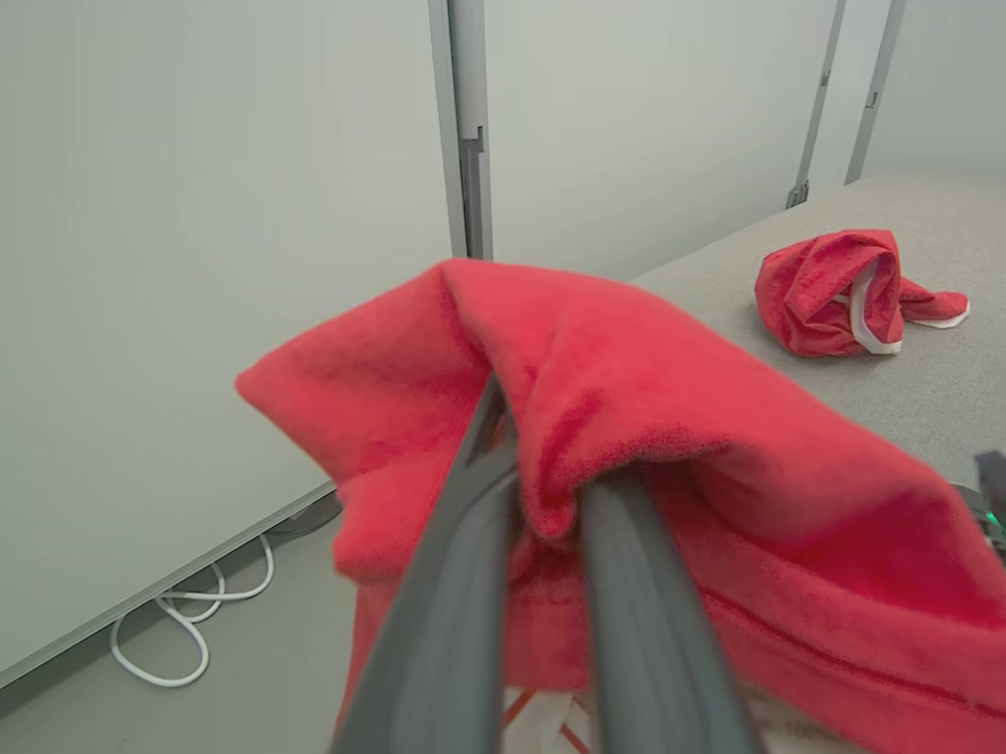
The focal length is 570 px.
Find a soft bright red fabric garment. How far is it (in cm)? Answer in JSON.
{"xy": [838, 296], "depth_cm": 48.3}
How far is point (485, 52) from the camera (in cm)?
70.0
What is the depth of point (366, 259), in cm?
68.9
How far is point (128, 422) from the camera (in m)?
0.558
